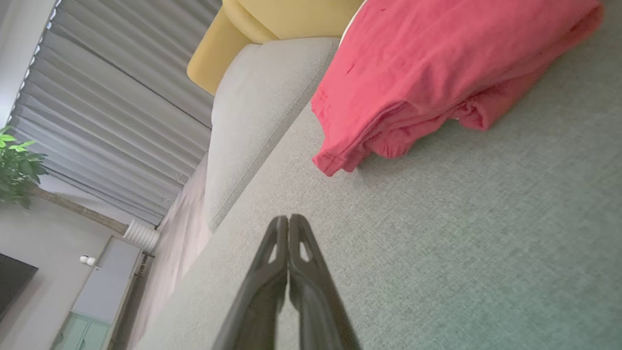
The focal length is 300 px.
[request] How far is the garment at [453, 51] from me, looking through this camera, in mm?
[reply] The camera is 151 millimetres from the garment at [453, 51].
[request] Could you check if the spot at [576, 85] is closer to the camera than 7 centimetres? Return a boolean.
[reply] false
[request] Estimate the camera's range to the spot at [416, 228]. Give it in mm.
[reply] About 175 millimetres from the camera.
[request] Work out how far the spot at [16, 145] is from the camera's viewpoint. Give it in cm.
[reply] Roughly 279.8 centimetres.
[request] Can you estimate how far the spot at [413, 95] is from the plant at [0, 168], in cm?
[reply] Looks like 395.3 centimetres.
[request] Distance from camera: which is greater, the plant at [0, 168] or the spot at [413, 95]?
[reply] The plant at [0, 168] lies farther out.
